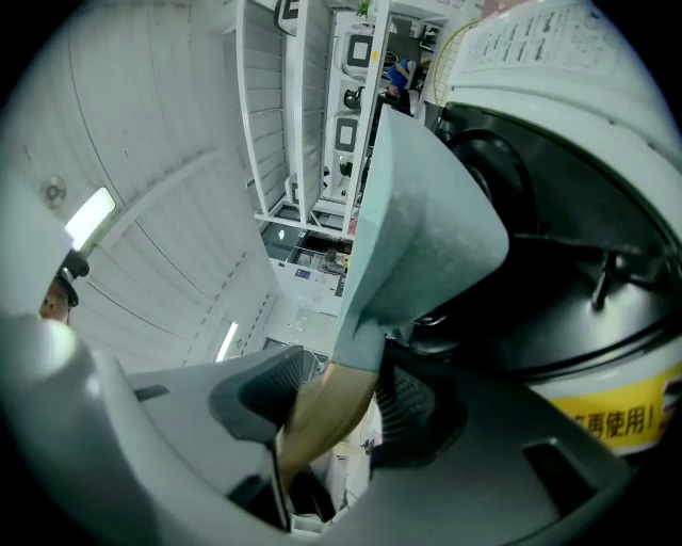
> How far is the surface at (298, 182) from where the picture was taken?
4 ft.
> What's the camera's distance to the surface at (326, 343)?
12 ft.
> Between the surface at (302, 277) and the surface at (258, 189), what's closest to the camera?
The surface at (258, 189).
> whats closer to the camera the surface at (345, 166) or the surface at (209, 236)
The surface at (209, 236).
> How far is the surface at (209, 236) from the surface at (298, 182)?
6 ft.
